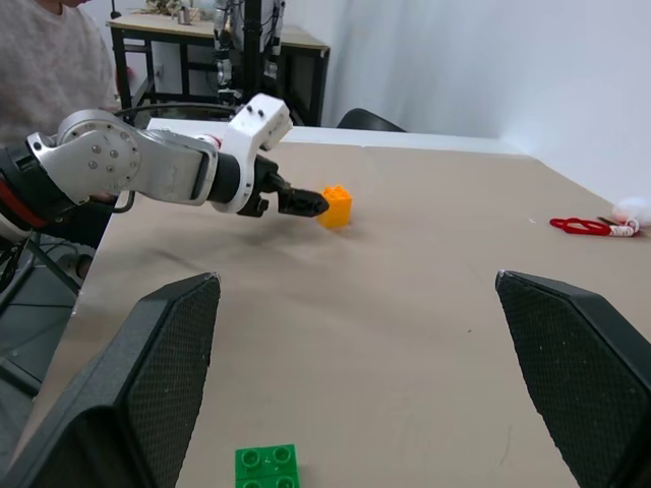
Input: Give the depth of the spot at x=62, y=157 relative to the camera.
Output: 11 in from the camera.
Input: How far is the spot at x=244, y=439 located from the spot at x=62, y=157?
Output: They're about 9 in apart.
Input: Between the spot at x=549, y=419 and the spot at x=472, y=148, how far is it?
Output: Around 33 in, point to point.
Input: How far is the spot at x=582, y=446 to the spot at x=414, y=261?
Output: Roughly 15 in in a straight line.
